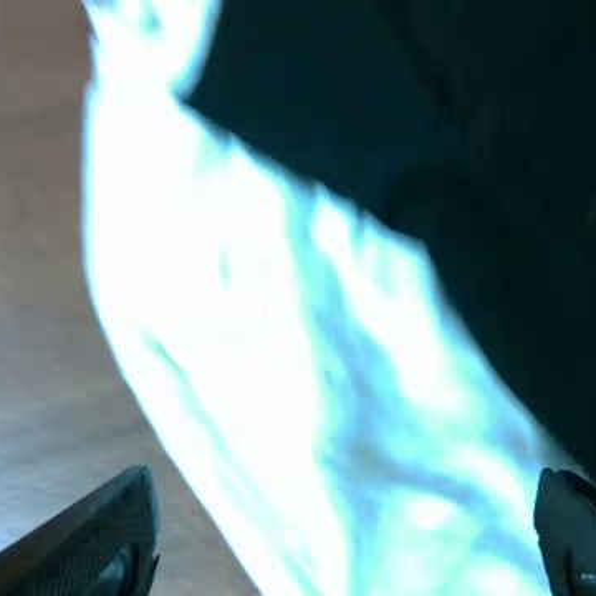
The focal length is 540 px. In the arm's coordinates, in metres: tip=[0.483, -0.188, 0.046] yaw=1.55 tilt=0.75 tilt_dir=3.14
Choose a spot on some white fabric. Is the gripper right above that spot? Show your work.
White fabric: pixel (358, 449)
Where the gripper would land: (363, 487)
Gap right in the picture ≈ -0.002 m
Gap up in the picture ≈ 0.010 m
Picture right, in the arm's axes = (cos(yaw), sin(yaw)) = (cos(1.55), sin(1.55)) = (0.021, 1.000)
Picture up, in the arm's axes = (-sin(yaw), cos(yaw)) = (-1.000, 0.021)
Move = gap right × picture right + gap up × picture up = -0.002 × (0.021, 1.000) + 0.010 × (-1.000, 0.021) = (-0.010, -0.002) m
Goal = tip + move = (0.483, -0.188) + (-0.010, -0.002) = (0.473, -0.190) m
Length of the move = √((-0.010)² + (-0.002)²) = 0.010 m
Lined up (within 0.02 m)? 0.010 < 0.02, so yes
